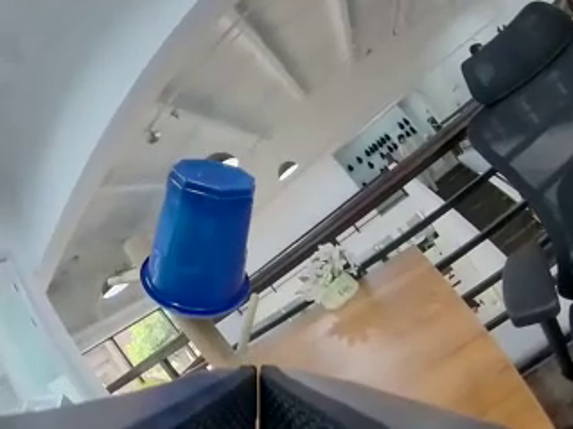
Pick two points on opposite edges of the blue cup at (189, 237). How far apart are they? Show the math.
Actual size ≈ 5.5 cm
Endpoints: (153, 236), (246, 241)
Size in the image = √((246 − 153)² + (241 − 236)²) = 93 px
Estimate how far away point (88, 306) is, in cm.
449.9
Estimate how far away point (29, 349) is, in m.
1.804
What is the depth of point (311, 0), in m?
3.313
